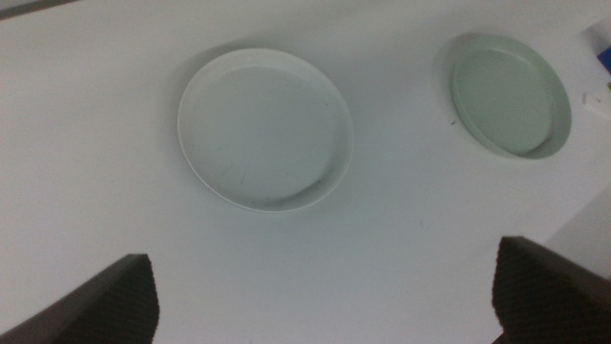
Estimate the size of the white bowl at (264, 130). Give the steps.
Physical size ≈ 18.9 cm
Edge pixels: (178, 129), (352, 129)
Size in the image = 352 - 178 = 174 px
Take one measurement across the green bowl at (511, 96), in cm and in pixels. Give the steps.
Physical size ≈ 18.8 cm
Edge pixels: (459, 48), (559, 148)
Size in the image = √((559 - 459)² + (148 - 48)²) = 141 px
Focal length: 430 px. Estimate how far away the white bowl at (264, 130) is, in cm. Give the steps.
Distance = focal length · physical size / size in the image = 430 · 18.9 / 174 = 46.7 cm
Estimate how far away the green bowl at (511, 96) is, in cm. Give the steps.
Distance = focal length · physical size / size in the image = 430 · 18.8 / 141 = 57.3 cm
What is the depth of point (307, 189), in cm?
46.3
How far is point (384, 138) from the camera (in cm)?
51.7
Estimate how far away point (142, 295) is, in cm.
11.1
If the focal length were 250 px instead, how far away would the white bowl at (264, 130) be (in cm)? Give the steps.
Distance = focal length · physical size / size in the image = 250 · 18.9 / 174 = 27.2 cm
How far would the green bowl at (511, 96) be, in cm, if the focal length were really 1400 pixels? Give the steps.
Distance = focal length · physical size / size in the image = 1400 · 18.8 / 141 = 186.7 cm
